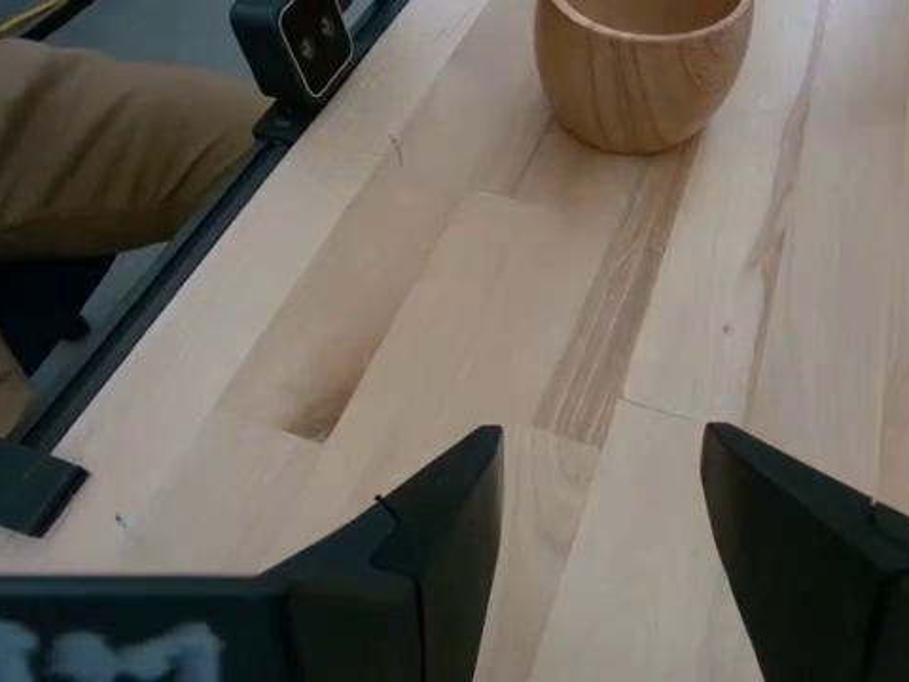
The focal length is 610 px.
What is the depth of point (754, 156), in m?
0.290
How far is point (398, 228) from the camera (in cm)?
26.8
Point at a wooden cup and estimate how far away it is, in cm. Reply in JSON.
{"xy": [639, 57], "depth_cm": 23.8}
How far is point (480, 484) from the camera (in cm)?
8.2
